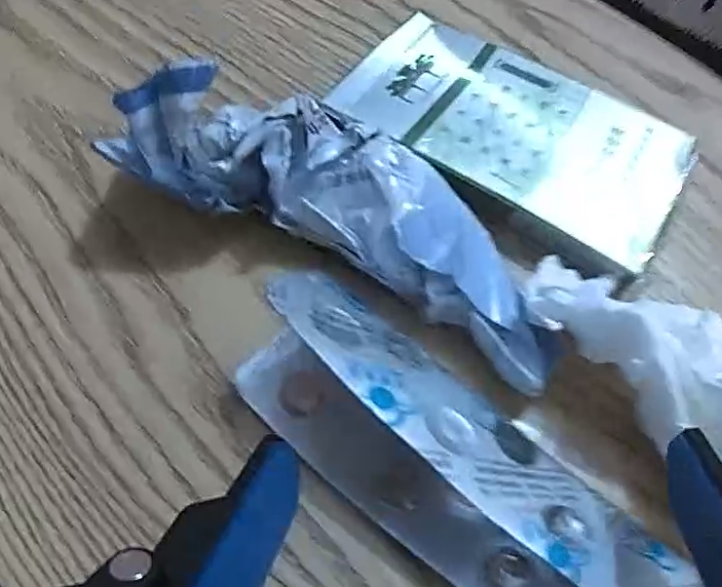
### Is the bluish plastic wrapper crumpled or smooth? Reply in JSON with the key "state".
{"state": "crumpled"}

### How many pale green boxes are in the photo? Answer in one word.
One

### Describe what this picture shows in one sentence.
A gripper with blue and black fingers reaches over a wood-grain surface holding a bent silver blister pack, a scrunched bluish wrapper, a shiny pale green box and a piece of white tissue.

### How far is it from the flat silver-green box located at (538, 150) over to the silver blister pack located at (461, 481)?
Roughly 9.5 cm.

